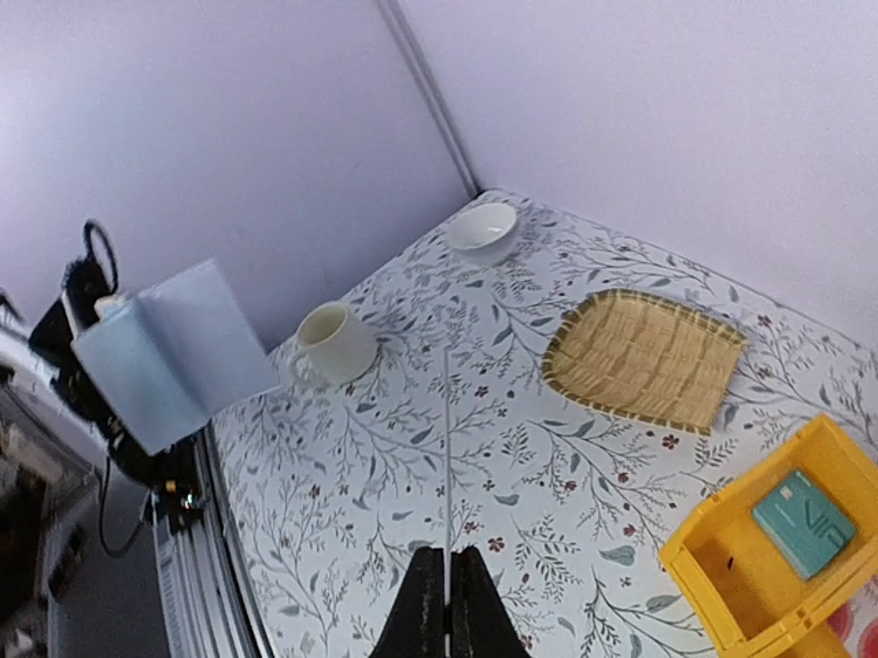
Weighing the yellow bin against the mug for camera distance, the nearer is the yellow bin.
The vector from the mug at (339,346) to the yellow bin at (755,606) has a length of 0.58 m.
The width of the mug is 0.12 m.
